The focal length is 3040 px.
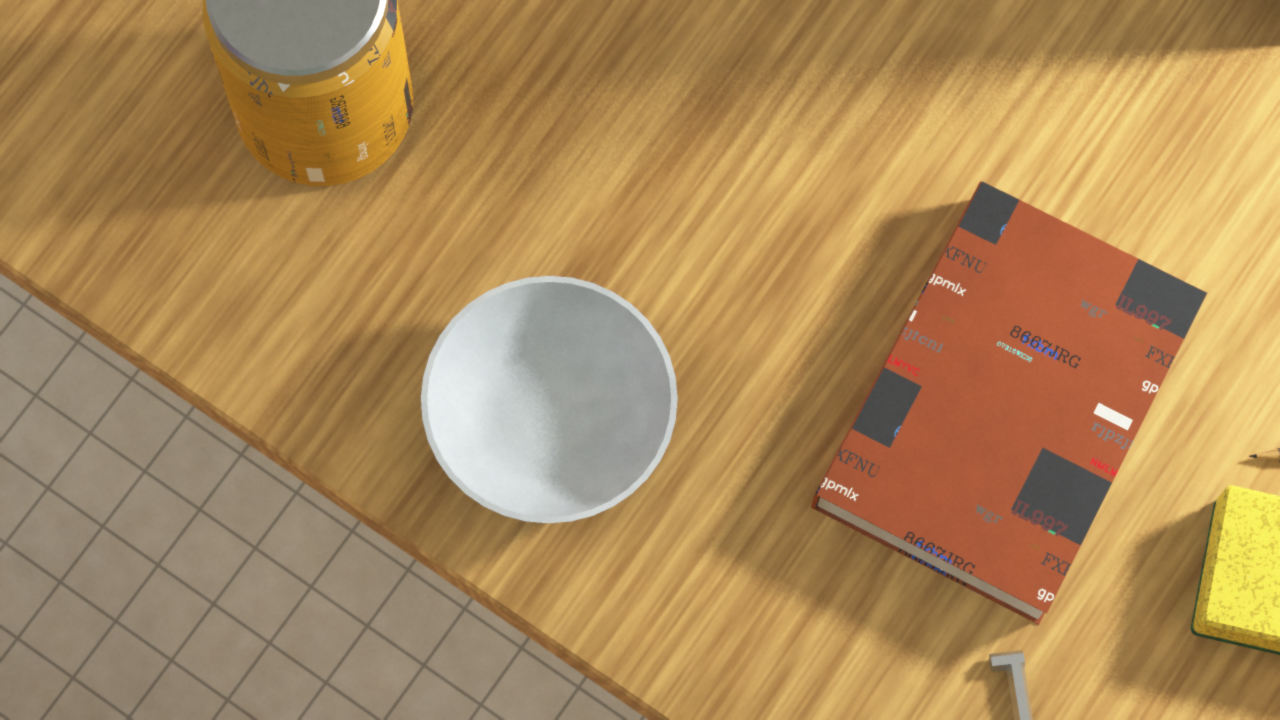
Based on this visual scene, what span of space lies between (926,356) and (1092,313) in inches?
3.28

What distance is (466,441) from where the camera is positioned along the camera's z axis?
4.774ft

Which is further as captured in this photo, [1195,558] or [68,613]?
[68,613]

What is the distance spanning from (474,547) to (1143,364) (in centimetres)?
33.2

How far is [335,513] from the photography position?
2.103 m

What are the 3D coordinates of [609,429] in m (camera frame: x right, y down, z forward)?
(-0.015, 0.034, 1.465)

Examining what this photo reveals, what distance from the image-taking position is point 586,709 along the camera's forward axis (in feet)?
6.782

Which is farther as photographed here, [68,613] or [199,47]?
[68,613]

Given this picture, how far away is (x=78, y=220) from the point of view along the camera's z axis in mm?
1496

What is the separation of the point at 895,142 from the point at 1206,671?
0.301 m

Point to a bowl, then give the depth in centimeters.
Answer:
[549,399], 146.9 centimeters

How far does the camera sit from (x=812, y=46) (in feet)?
5.005

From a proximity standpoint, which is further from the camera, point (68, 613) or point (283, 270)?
point (68, 613)

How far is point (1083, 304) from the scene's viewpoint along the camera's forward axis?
4.790 ft

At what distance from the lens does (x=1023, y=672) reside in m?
1.432

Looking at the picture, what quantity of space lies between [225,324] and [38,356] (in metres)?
0.687

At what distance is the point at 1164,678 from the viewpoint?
4.719ft

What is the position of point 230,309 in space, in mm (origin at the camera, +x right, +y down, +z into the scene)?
(-200, -25, 1484)
